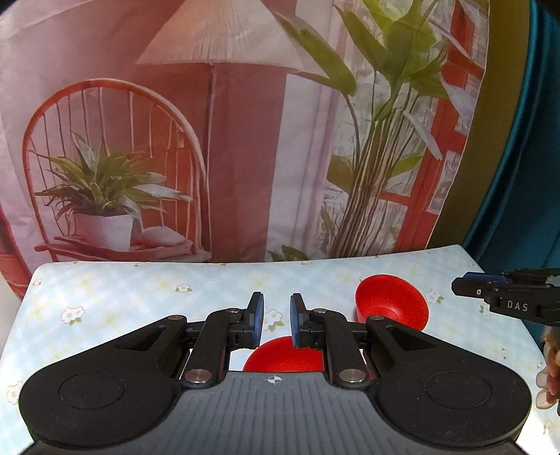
what depth is the point at (226, 81) at
Use cm. No need to be exact.
Answer:
Depth: 31 cm.
what depth is the point at (153, 284) at
Use cm. No need to be exact.
Answer:
Depth: 37 cm.
what depth is the point at (180, 273) at
Use cm. No need to be exact.
Answer:
Depth: 40 cm.
what depth is the point at (173, 257) at
Use cm. No need to be exact.
Answer:
Depth: 49 cm.
